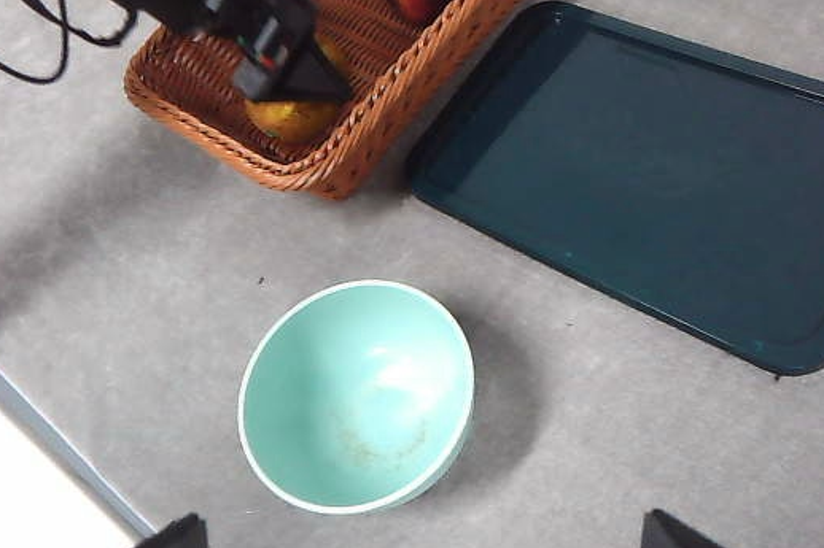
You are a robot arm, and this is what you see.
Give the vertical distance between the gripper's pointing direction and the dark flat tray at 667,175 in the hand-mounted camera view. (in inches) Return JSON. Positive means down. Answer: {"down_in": -1.0}
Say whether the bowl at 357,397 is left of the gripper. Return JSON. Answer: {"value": true}
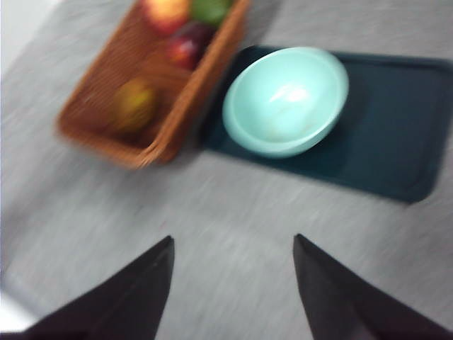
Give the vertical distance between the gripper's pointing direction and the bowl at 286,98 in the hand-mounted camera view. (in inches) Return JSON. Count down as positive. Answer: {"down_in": -0.5}
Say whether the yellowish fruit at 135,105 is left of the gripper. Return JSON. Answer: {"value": true}
